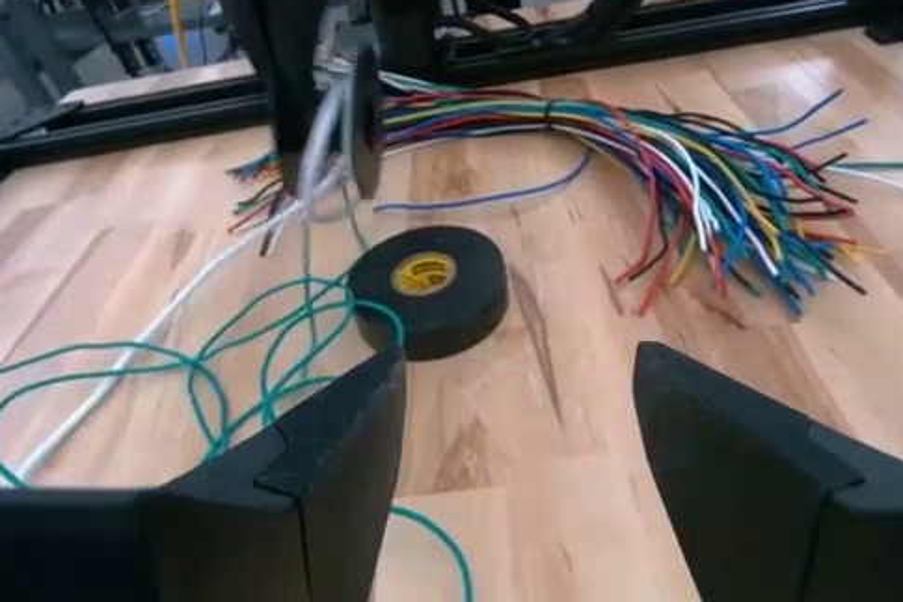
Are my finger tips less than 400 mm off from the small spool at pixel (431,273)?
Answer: Yes.
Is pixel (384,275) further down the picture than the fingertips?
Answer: No.
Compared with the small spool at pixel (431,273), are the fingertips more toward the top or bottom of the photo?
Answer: Bottom.
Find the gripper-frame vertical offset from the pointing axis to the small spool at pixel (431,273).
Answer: 44 mm down.
